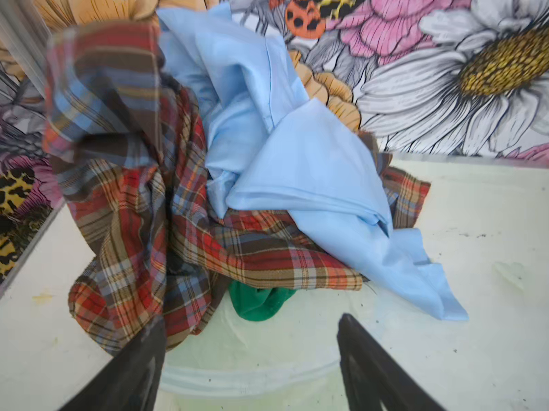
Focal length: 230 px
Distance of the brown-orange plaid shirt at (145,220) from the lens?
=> Somewhere near 20.6 cm.
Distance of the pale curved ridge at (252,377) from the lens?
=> Somewhere near 22.1 cm.
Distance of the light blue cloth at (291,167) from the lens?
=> Somewhere near 19.5 cm.
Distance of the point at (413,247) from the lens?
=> Somewhere near 29.4 cm.
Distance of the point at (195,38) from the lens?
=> Somewhere near 20.3 cm.
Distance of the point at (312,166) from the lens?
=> Somewhere near 20.2 cm.
